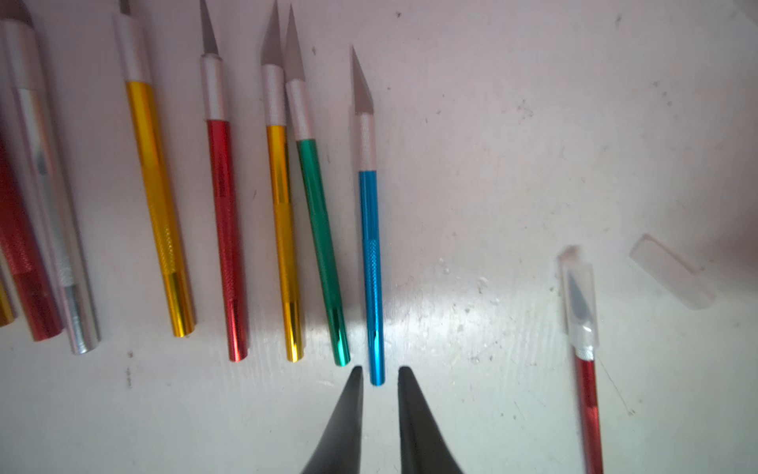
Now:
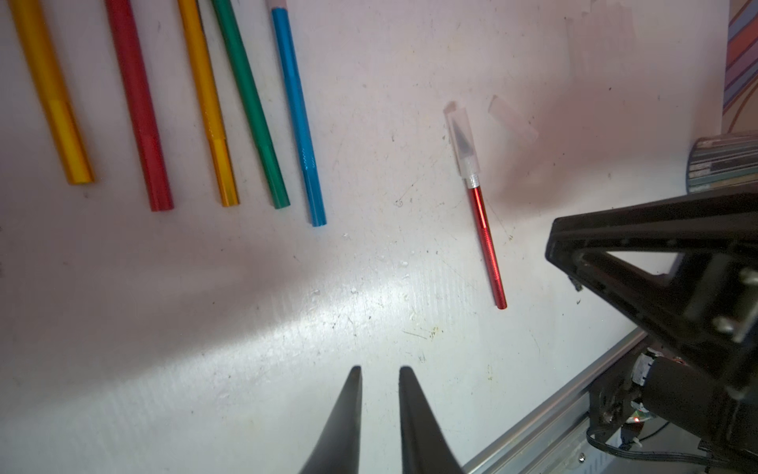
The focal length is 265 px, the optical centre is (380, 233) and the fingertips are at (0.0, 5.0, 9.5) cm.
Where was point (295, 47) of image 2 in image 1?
[378, 203]
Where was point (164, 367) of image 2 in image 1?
out of view
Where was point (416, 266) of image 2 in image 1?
[484, 428]
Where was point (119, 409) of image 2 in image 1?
out of view
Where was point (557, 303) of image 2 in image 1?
out of view
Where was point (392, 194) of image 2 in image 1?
[467, 351]
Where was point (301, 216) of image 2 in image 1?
[361, 373]
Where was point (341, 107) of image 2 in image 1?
[422, 258]
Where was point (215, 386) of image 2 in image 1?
out of view
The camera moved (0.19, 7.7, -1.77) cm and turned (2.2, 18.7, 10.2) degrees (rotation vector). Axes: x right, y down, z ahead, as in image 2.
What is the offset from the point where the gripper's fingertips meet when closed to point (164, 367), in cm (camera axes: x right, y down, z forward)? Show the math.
In image 1: out of view, so can't triangulate
Depth ≈ 11.5 cm
Right of the camera ≈ -9.4 cm
Down from the camera ≈ 5.5 cm
From the fingertips = (right, down, depth) − fingertips = (-9.4, 5.5, 11.5) − (0.0, 5.0, 9.5) = (-9.4, 0.5, 2.0) cm
Between the fingers? no
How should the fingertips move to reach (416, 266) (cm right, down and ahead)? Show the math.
In image 1: (484, 428)
Lens distortion: small
Without the rotation = (484, 428) rotated by (-2.2, -18.7, -10.2) degrees = (425, 413)
Shift in y = 413 − 266 = 147 px
Pixels from centre = 413 − 233 = 180 px
Depth = (focal length × move down − pixels from centre × move ahead) / shift = (265 × 7.7 − 180 × (-1.77)) / 147 = (2040.5 − (-318.6)) / 147 = 2359.1 / 147 = 16.0 cm
Right of the camera = (x − centre x) × depth / focal length = (416 − 380) × 16.0 / 265 = 2.2 cm
Down from the camera = (y − centre y) × depth / focal length = (266 − 233) × 16.0 / 265 = 2.0 cm
From the fingertips = (right, down, depth) − fingertips = (2.2, 2.0, 16.0) − (0.0, 5.0, 9.5) = (2.2, -3.0, 6.5) cm
Between the fingers? no
